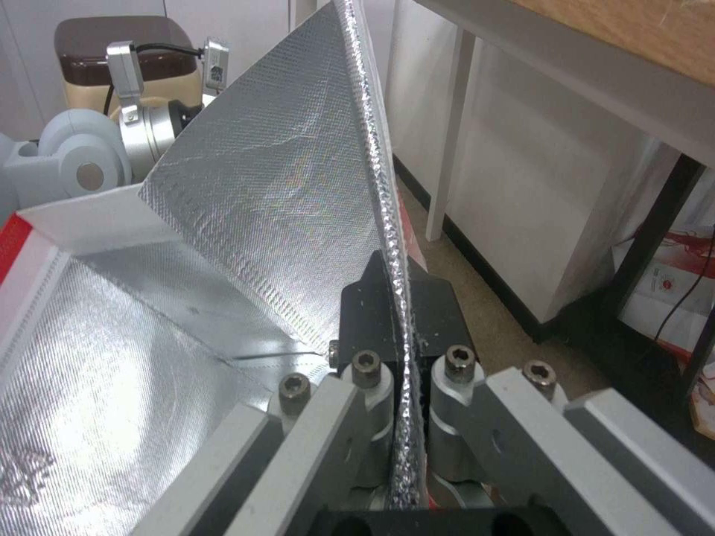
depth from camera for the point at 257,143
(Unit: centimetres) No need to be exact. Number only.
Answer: 18
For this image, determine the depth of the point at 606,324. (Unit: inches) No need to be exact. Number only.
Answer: 38
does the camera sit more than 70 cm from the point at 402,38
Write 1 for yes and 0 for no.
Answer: 1
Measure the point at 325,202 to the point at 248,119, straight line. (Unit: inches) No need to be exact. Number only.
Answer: 2
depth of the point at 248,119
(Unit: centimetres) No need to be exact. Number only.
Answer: 18
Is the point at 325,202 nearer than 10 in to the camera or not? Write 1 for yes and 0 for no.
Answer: 1
